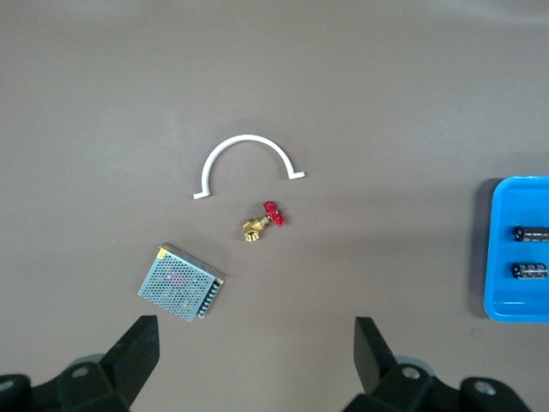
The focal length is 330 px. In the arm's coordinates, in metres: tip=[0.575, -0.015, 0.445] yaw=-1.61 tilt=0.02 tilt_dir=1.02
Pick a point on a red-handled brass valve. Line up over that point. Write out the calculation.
Red-handled brass valve: pixel (254, 227)
Spot straight below the gripper: (275, 224)
Offset right in the image ≈ -0.037 m
Offset up in the image ≈ -0.001 m
Image right, in the arm's axes = (cos(yaw), sin(yaw)) = (cos(-1.61), sin(-1.61)) = (-0.039, -0.999)
Image up, in the arm's axes = (-sin(yaw), cos(yaw)) = (0.999, -0.039)
Move = offset right * image right + offset up * image up = -0.037 * (-0.039, -0.999) + (-0.001) * (0.999, -0.039) = (0.000, 0.037) m
Target = tip + move = (0.575, -0.015) + (0.000, 0.037) = (0.575, 0.022) m
Distance to move = sqrt(0.000^2 + 0.037^2) = 0.037 m
Lined up to begin with (within 0.02 m)? 0.037 >= 0.02, so no
